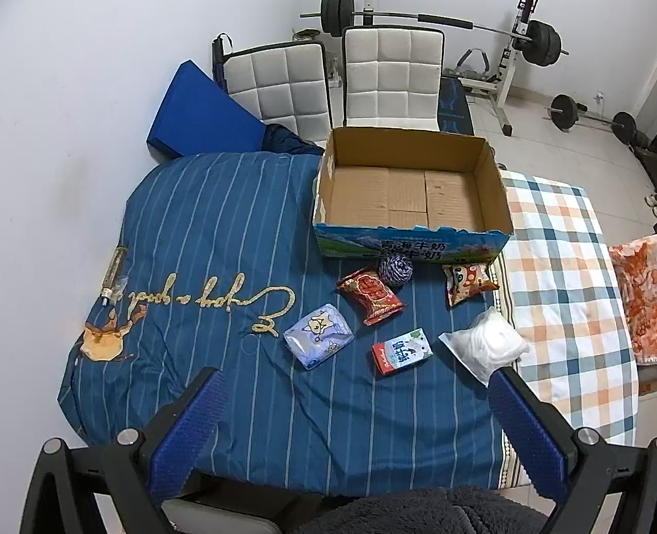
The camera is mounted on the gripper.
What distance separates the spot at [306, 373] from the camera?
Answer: 50 centimetres
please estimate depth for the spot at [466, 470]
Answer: 39 centimetres
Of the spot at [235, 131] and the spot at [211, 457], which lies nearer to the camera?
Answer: the spot at [211, 457]
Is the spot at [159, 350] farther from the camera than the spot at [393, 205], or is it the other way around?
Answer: the spot at [393, 205]
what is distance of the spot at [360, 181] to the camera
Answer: 68 centimetres
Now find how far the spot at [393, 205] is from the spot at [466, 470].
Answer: 53 centimetres
